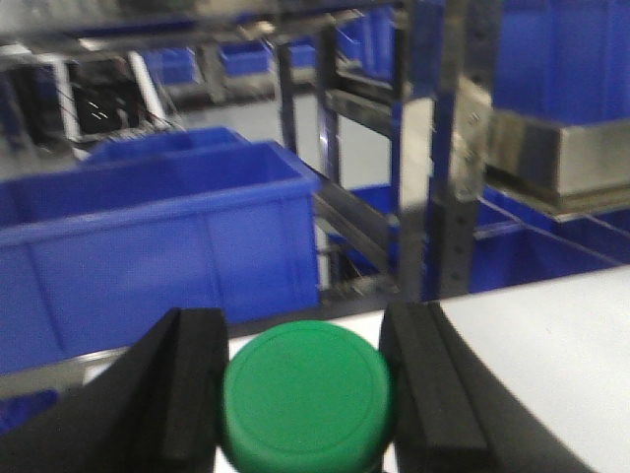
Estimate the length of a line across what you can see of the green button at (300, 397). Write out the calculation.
Real size ≈ 3.2 cm
Edges: (223, 397), (392, 397)
Size in pixels = 392 − 223 = 169 px
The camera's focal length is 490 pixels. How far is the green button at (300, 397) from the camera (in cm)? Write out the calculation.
Depth = focal length × real size / size in pixels = 490 × 3.2 / 169 = 9.3 cm
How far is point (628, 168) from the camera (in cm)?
54.2
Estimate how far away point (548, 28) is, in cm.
60.5
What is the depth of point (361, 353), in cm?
10.1
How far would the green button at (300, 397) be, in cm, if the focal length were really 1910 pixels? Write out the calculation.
Depth = focal length × real size / size in pixels = 1910 × 3.2 / 169 = 36.2 cm
